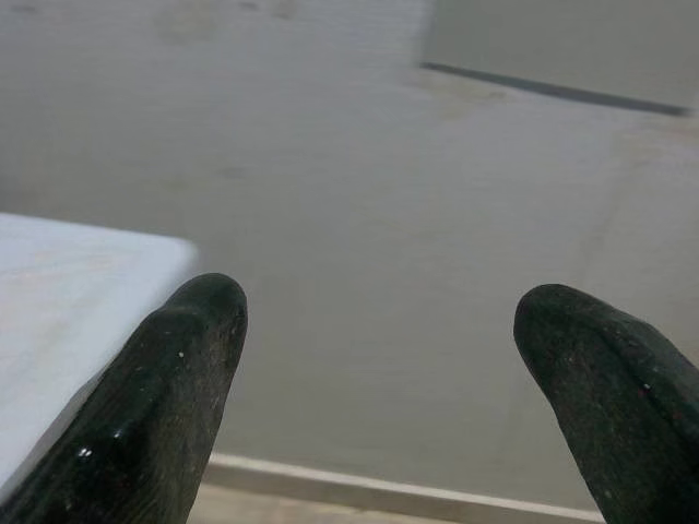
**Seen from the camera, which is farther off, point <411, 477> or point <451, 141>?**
Point <411, 477>

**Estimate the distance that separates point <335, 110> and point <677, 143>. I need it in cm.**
37.8 centimeters

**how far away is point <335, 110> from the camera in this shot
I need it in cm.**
48.2 centimeters

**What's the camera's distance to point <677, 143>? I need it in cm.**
48.8 centimeters

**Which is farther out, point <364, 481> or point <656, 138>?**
Point <364, 481>

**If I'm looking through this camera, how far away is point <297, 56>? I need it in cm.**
45.5 centimeters

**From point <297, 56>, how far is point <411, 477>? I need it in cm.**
74.6 centimeters

